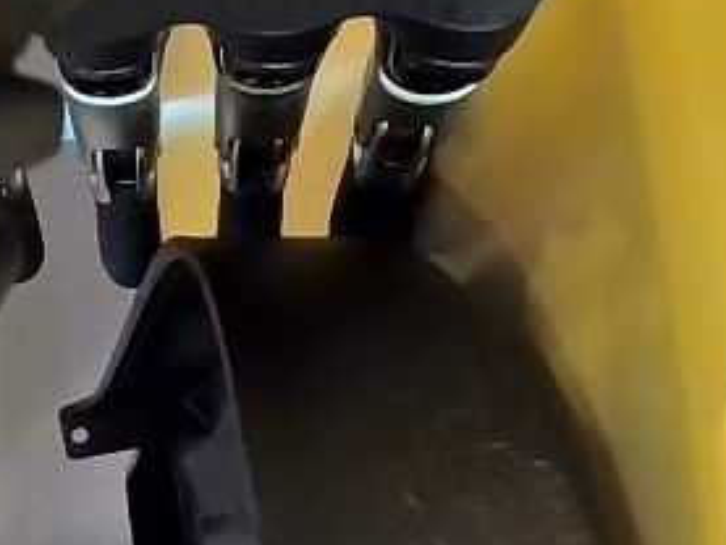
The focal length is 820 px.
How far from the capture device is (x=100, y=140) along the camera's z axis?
0.453ft

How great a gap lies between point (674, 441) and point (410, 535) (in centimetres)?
3.7

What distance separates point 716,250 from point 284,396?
55 millimetres

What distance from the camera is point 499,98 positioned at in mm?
141

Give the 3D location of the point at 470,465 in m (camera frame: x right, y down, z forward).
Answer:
(0.013, 0.024, 0.107)

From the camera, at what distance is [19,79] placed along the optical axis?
58 mm

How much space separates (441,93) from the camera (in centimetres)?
12.3

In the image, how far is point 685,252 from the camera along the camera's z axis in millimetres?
116

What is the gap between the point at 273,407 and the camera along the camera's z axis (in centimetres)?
10.1

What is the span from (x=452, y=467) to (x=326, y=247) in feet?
0.12

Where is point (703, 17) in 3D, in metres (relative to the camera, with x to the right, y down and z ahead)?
(0.040, -0.030, 0.119)

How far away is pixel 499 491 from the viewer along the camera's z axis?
107 millimetres

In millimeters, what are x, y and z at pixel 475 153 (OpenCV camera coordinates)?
(17, -18, 144)

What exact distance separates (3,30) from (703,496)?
0.10 metres

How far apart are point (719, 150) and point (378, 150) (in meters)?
0.05

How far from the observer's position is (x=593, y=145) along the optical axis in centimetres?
12.8

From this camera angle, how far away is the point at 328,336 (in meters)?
0.11
